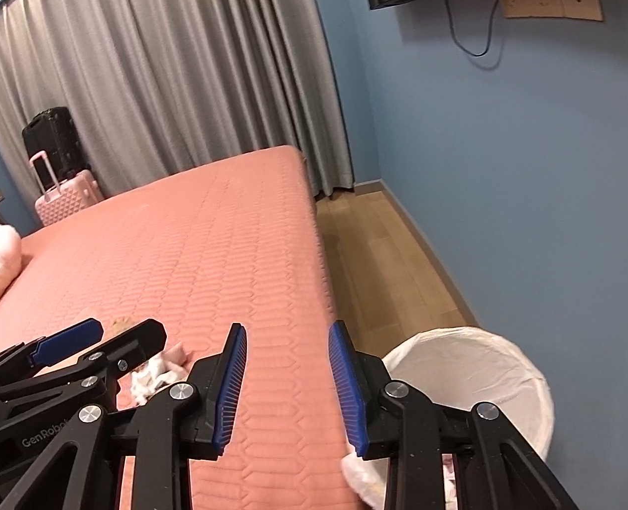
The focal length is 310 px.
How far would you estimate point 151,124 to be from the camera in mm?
1464

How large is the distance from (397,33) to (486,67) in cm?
52.7

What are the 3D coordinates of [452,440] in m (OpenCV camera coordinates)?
(0.041, 0.052, 0.070)

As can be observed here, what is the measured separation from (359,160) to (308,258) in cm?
131.8

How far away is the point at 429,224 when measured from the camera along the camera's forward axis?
1204mm

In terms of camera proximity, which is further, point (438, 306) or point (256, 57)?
point (256, 57)

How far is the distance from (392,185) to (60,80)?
209.8 cm

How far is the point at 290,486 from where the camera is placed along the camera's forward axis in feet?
0.86

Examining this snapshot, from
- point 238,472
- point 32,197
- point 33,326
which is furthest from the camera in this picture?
point 32,197

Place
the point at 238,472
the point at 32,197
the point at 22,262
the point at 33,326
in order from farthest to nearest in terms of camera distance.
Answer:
the point at 32,197 > the point at 22,262 > the point at 33,326 > the point at 238,472

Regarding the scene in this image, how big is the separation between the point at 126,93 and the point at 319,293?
1.62m

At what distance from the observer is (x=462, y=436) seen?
0.07 meters

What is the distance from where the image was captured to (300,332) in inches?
17.47

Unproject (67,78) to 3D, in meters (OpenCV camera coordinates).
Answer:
(-1.452, -1.087, 1.173)

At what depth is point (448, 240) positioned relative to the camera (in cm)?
104.3

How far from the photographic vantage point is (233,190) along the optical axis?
3.084 ft

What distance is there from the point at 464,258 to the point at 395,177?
28.16 inches

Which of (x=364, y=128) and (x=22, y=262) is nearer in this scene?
(x=22, y=262)

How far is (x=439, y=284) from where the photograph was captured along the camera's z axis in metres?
1.13

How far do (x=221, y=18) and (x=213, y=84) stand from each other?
38.0 cm

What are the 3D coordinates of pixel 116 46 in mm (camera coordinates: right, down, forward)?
(-1064, -1186, 1154)

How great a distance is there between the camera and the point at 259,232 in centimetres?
69.5

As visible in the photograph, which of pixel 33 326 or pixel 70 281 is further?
pixel 70 281
